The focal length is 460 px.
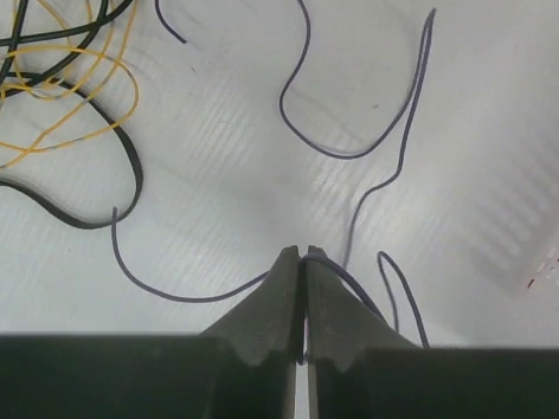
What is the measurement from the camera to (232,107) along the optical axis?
0.25m

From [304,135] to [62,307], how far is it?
0.557 ft

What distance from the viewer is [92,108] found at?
0.25 m

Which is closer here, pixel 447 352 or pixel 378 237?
pixel 447 352

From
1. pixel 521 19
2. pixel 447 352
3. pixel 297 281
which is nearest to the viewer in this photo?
pixel 447 352

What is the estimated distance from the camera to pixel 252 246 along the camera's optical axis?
266 mm

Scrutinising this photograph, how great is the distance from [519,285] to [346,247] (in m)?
0.11

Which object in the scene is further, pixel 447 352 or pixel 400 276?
pixel 400 276

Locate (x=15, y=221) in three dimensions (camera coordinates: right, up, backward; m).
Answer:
(-0.144, -0.007, -0.259)

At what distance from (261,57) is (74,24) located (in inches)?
3.85

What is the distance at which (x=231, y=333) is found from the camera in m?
0.08

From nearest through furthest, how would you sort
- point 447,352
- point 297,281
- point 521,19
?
1. point 447,352
2. point 297,281
3. point 521,19

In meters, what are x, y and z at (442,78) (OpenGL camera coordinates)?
(0.092, 0.074, -0.253)

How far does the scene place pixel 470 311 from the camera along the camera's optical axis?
277 mm

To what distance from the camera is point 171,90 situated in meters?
0.25

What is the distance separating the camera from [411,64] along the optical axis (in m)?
0.25

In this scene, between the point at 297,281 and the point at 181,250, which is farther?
the point at 181,250

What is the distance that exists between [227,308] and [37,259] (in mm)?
110

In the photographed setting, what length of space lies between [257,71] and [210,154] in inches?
2.04

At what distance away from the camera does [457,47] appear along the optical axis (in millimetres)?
251

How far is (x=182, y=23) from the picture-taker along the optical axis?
244mm

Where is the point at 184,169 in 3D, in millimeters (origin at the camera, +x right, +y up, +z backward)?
(-52, 23, -257)

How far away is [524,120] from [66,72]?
25.4 centimetres
